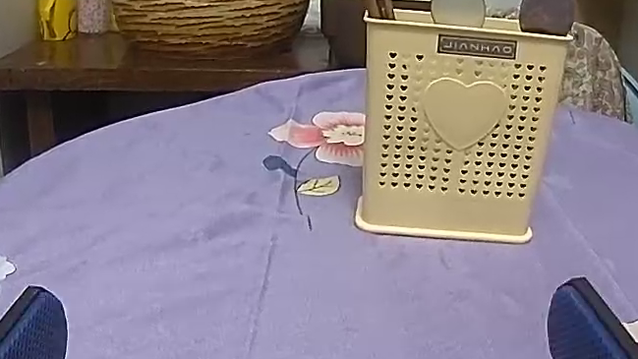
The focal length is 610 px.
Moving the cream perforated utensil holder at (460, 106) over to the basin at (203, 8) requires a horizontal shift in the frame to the left.
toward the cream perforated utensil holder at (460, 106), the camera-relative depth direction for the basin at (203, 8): closer
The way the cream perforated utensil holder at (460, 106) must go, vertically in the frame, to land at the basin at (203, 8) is up.
